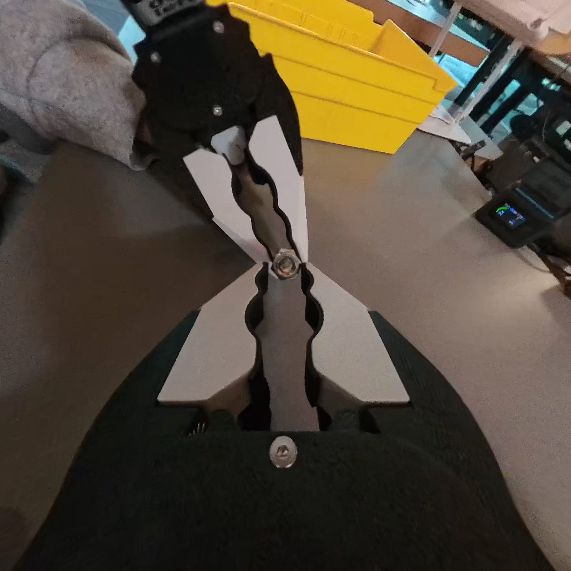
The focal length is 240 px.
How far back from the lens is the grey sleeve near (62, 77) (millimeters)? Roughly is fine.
181
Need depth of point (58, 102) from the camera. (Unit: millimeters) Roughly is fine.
186
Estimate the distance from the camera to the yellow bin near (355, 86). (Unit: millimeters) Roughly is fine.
273
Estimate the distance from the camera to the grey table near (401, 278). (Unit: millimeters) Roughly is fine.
244
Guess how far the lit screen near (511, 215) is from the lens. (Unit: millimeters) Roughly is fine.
320
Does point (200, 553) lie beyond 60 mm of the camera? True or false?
false
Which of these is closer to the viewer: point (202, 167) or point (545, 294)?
point (202, 167)
